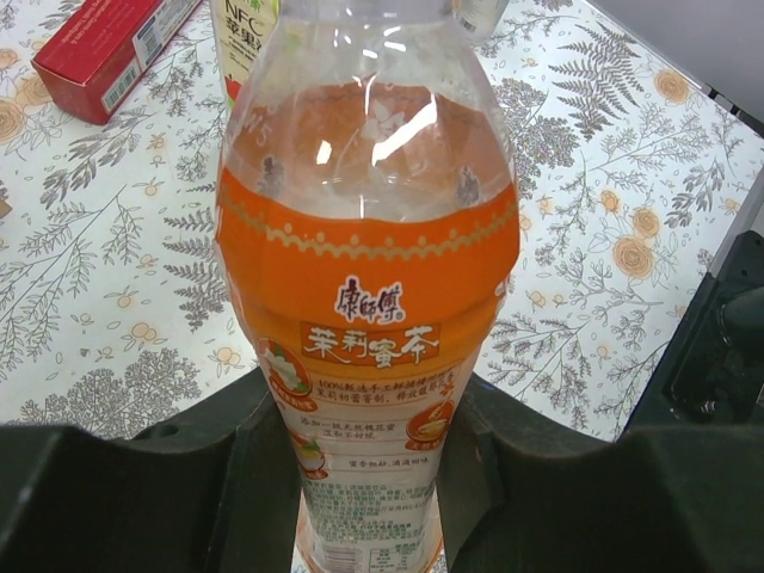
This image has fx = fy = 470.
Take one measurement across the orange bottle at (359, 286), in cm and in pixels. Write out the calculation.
Actual size: about 4.7 cm
Endpoints: (229, 286), (505, 286)
Size in pixels = 505 - 229 = 276 px
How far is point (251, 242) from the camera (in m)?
0.072
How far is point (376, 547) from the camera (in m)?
0.121
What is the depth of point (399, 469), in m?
0.100
